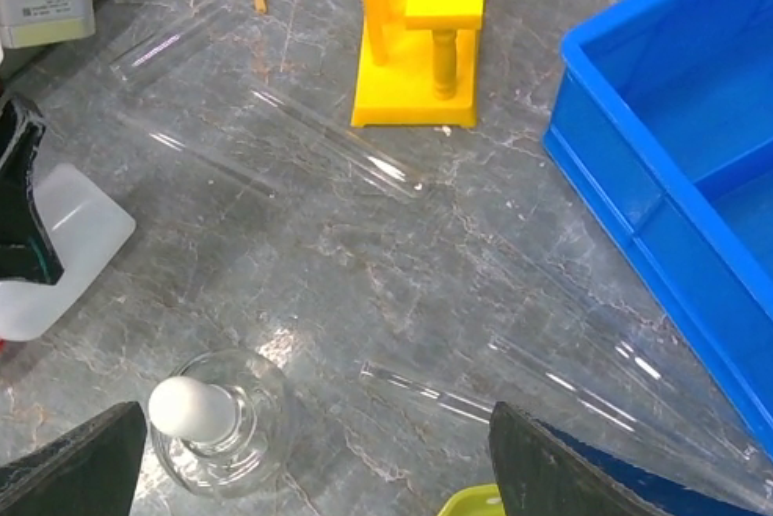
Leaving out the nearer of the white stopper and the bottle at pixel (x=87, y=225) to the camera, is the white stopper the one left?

no

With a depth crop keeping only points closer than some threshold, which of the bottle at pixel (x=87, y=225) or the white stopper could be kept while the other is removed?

the white stopper

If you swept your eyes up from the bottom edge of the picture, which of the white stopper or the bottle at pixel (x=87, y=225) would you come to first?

the white stopper

